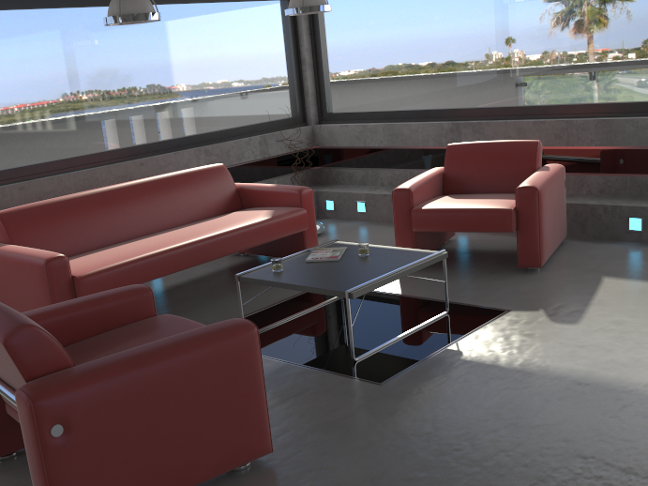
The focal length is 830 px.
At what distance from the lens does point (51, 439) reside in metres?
3.06

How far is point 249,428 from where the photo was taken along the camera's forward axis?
3.62 metres

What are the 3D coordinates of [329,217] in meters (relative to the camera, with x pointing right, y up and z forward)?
(0.06, 0.28, 9.08)

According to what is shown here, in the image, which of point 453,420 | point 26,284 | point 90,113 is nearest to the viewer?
point 453,420

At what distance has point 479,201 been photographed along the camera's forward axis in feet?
21.4

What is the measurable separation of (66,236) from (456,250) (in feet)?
10.6

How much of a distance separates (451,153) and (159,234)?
8.48 ft

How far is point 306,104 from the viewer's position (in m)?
9.45

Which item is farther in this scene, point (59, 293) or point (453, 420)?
point (59, 293)

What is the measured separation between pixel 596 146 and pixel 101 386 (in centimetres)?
547

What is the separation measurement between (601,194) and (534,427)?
4.07 meters

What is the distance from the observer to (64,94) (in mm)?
7253

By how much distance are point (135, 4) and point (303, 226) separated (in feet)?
7.51

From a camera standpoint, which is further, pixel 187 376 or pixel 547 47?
pixel 547 47

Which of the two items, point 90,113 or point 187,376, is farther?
point 90,113

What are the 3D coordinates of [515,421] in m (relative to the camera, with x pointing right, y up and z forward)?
(0.90, -0.84, 3.91)

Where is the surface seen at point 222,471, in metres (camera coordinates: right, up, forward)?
(-0.44, -0.99, 3.56)

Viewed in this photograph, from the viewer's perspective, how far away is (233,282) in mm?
6842

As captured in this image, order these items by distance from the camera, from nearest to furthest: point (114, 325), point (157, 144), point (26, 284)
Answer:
point (114, 325) < point (26, 284) < point (157, 144)

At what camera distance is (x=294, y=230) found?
689 cm

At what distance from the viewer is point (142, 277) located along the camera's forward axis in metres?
5.76

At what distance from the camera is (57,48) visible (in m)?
7.18

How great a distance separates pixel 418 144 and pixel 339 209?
1.11m
